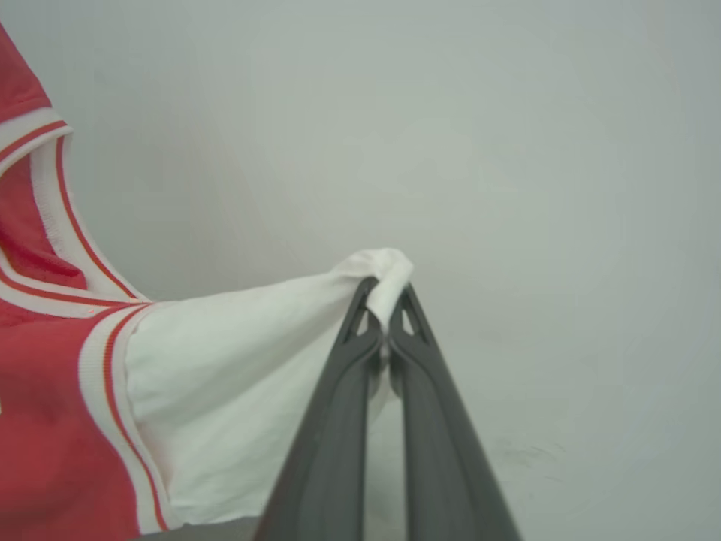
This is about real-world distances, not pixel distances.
how far apart the spot at [336, 225] and the spot at [677, 324]
Use a full sentence. Taking depth into account, the spot at [336, 225] and the spot at [677, 324] are 39.0 centimetres apart.
Of the spot at [685, 53] and the spot at [677, 324], which one is farther from the camera? Use a full sentence. Of the spot at [677, 324] and the spot at [685, 53], the more remote from the camera is the spot at [677, 324].
From where this photo was taken, how far away is the spot at [215, 243]? Use a full sentence. Looking through the camera, the spot at [215, 243] is about 48.8 centimetres away.
Kindly provide the distance between the spot at [587, 451] and the spot at [446, 107]. Use a full sentence. The estimated distance from the spot at [446, 107] to the spot at [587, 451] is 45.7 centimetres.
Tell me the distance between the spot at [417, 64] and the spot at [215, 243]. Use a full sentence. Measured in 3D, the distance from the spot at [417, 64] to the spot at [215, 243] is 32.7 centimetres.
Need depth of the spot at [446, 107] from the camera. Use a full sentence. The range from the camera to the spot at [446, 107] is 35.4 centimetres.
Tell me the distance between the camera and the spot at [417, 64]. Tell me briefly. The spot at [417, 64] sits 34.4 centimetres from the camera.
